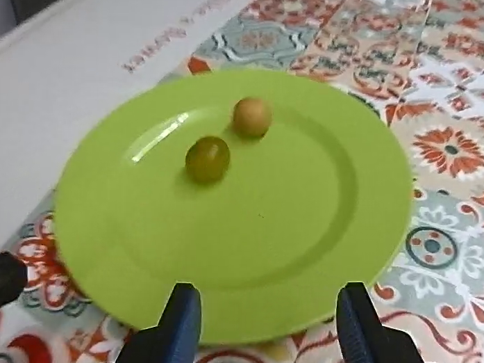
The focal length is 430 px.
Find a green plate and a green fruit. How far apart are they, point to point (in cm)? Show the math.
Green plate: at (306, 213), depth ≈ 25.3 cm
Green fruit: at (206, 162), depth ≈ 26.4 cm
Difference across the image ≈ 6.8 cm
Depth difference = 26.4 - 25.3 = 1.1 cm
Straight-line distance = √(difference across the image² + depth difference²) = √(6.8² + 1.1²) = 6.9 cm
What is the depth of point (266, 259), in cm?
23.2
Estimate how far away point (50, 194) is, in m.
0.278
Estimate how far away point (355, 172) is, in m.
0.266
